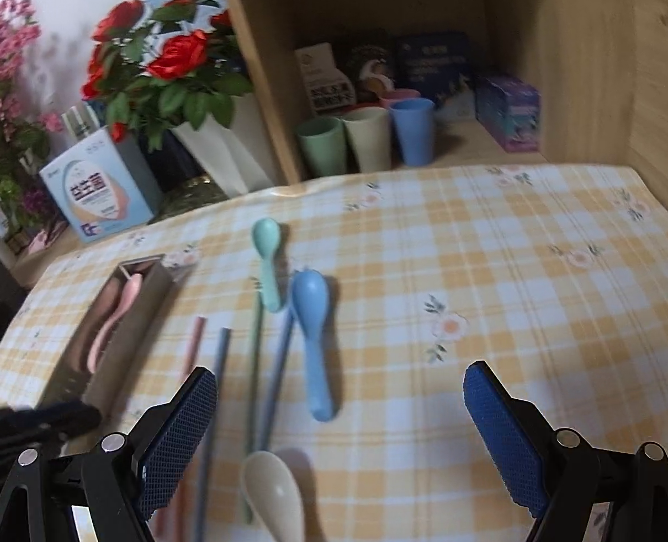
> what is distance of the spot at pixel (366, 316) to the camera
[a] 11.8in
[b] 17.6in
a
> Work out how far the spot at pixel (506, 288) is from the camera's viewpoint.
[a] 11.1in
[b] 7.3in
a
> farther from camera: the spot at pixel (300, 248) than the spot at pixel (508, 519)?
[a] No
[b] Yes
b
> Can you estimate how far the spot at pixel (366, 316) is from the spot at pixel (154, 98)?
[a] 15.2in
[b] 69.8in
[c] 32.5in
a
